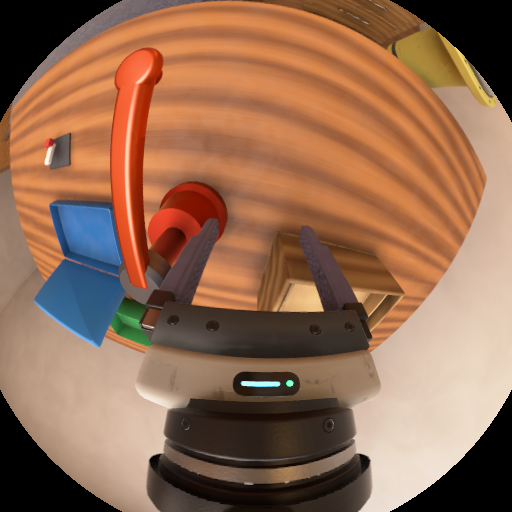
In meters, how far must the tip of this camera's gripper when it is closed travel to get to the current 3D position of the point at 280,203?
0.062

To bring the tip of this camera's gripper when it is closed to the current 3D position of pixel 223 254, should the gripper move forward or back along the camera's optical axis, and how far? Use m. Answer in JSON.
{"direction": "forward", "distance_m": 0.083}

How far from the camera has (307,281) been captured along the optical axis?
0.151 metres

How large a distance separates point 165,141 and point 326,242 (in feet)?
0.822

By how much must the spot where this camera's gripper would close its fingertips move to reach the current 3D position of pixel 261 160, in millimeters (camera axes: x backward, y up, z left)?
(-10, 82, -3)

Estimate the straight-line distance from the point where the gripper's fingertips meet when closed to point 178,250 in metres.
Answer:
0.078

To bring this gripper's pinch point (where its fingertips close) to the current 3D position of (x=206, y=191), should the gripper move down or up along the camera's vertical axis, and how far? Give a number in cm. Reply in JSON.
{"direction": "up", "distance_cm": 4.6}

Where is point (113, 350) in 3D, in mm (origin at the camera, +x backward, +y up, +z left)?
(-1166, -966, 1457)

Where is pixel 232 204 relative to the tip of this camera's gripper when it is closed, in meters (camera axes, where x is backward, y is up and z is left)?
(-0.041, 0.038, 0.032)

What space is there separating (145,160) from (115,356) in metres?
1.948

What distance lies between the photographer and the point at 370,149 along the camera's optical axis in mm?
158

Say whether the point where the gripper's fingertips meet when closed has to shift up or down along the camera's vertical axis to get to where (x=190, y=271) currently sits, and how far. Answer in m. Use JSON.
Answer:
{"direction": "down", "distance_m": 0.035}

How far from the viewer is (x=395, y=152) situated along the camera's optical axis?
0.153 m

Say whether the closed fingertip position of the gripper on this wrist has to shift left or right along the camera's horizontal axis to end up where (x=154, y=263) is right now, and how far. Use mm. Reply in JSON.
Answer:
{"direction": "left", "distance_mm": 69}

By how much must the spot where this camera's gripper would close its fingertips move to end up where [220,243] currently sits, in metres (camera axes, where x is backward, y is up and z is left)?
(-0.072, -0.008, 0.053)

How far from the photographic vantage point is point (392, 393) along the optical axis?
0.558 m

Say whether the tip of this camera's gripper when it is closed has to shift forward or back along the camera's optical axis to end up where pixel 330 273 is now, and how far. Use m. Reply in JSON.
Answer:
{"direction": "back", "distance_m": 0.064}

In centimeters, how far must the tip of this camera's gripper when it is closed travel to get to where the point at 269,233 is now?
6.5

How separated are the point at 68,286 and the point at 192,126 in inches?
13.68

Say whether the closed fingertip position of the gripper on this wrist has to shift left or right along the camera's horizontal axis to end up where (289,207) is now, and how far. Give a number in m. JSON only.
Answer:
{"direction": "right", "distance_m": 0.038}
